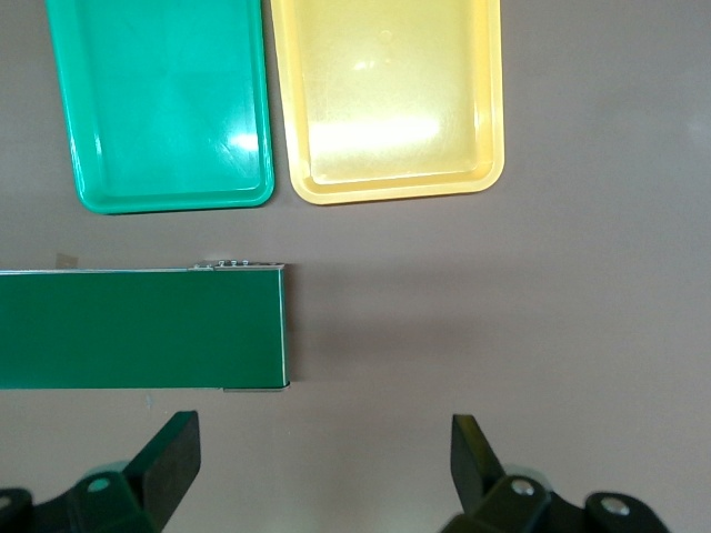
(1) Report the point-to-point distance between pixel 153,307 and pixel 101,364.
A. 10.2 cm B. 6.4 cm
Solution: A
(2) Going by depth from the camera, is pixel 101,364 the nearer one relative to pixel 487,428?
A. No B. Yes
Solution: B
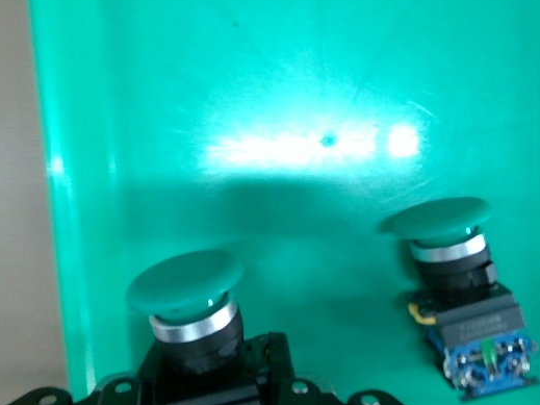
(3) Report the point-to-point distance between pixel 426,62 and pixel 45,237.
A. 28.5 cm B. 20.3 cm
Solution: B
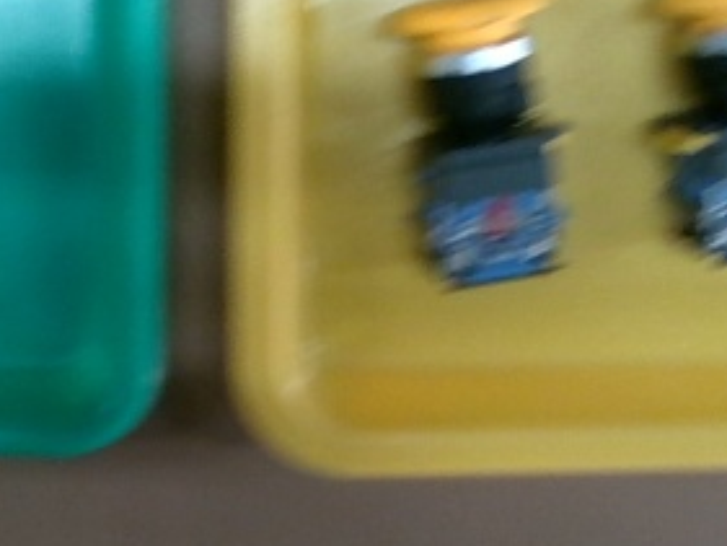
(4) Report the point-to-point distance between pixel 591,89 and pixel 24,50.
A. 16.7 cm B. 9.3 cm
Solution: A
